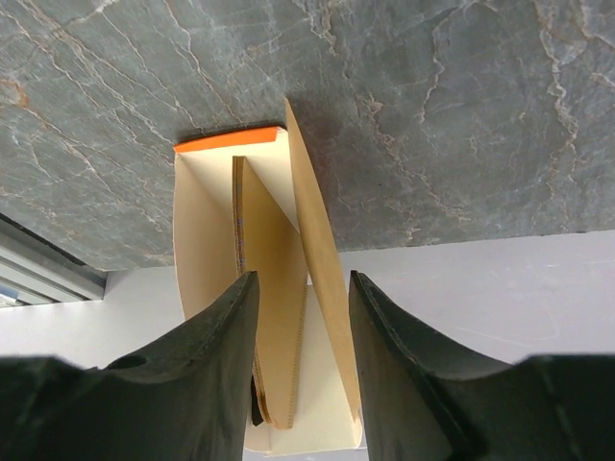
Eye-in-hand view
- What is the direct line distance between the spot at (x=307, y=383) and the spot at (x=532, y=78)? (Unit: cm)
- 19.4 centimeters
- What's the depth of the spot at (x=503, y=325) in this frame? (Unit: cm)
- 32.5 centimeters
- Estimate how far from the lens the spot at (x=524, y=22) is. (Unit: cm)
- 13.2 centimeters
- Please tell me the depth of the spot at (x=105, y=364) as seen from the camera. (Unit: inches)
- 14.0 inches
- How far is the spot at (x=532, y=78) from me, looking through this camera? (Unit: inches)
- 6.1 inches
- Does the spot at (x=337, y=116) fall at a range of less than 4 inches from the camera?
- No
